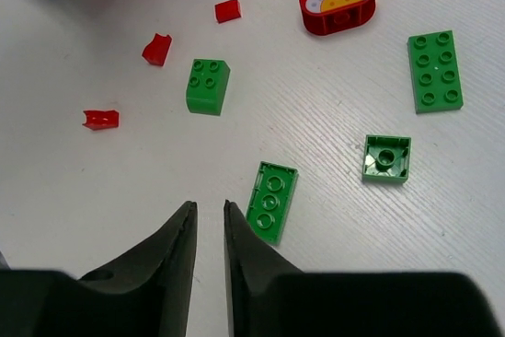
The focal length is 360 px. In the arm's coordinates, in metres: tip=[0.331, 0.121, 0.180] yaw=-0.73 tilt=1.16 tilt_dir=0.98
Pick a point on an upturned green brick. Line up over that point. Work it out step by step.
Upturned green brick: pixel (271, 202)
Going straight down, the gripper lands at: (276, 236)
Error right in the picture ≈ -0.003 m
Error up in the picture ≈ 0.029 m
Picture right, in the arm's axes = (cos(yaw), sin(yaw)) = (cos(-0.73), sin(-0.73)) = (0.745, -0.667)
Picture up, in the arm's axes = (-sin(yaw), cos(yaw)) = (0.667, 0.745)
Move = error right * picture right + error up * picture up = -0.003 * (0.745, -0.667) + 0.029 * (0.667, 0.745) = (0.017, 0.024) m
Target = tip + move = (0.331, 0.121) + (0.017, 0.024) = (0.348, 0.145) m
Length of the move = sqrt(0.017^2 + 0.024^2) = 0.029 m
Lined up to begin with (within 0.02 m)? 0.029 >= 0.02, so no
